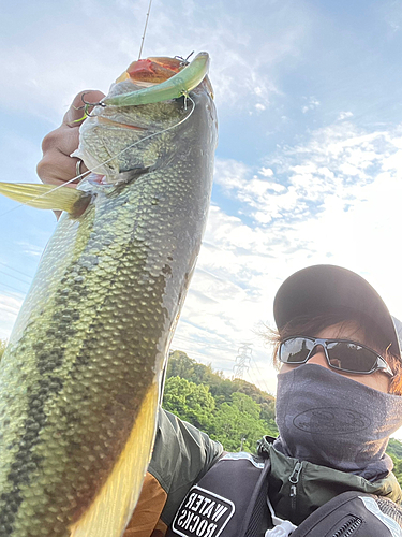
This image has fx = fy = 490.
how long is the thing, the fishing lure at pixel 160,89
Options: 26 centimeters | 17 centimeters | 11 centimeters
11 centimeters
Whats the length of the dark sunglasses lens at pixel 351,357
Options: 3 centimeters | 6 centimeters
6 centimeters
